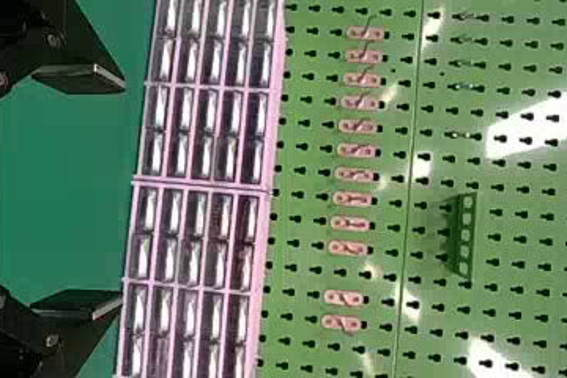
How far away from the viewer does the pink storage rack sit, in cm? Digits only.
54.7
